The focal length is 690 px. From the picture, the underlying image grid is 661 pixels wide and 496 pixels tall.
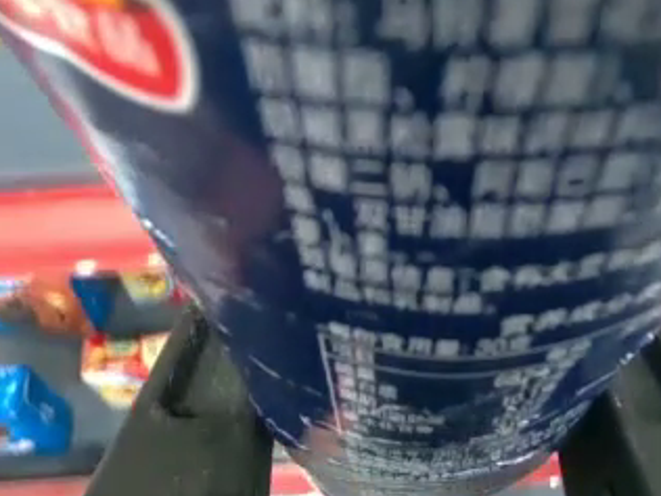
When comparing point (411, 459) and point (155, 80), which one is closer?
point (155, 80)

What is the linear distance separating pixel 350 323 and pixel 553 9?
0.028 meters

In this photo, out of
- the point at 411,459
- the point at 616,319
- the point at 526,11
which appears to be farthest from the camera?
the point at 411,459

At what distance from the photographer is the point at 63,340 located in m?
0.688

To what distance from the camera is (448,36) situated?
3.2 cm

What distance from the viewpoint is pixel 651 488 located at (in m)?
0.068

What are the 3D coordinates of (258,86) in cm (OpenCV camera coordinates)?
(-0.4, -0.8, 3.6)

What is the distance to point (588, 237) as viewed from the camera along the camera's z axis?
4.2 centimetres

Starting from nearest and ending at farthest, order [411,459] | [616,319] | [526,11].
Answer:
[526,11] → [616,319] → [411,459]

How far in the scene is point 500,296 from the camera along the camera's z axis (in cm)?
4.7

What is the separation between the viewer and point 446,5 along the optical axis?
0.100 ft

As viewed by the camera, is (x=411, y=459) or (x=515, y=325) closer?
(x=515, y=325)

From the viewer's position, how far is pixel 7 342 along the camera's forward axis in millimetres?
687

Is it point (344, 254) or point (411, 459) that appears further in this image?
point (411, 459)

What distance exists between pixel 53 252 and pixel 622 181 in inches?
12.03

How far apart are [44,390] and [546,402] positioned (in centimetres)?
62.3

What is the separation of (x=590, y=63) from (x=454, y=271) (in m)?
0.016

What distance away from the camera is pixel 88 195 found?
30.0 centimetres

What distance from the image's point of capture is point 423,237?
0.042 metres

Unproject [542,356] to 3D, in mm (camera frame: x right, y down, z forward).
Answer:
(17, 9, 54)

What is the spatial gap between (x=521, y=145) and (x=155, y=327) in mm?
654

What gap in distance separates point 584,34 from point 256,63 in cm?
1.6

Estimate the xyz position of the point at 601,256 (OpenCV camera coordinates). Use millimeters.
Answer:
(17, 1, 44)
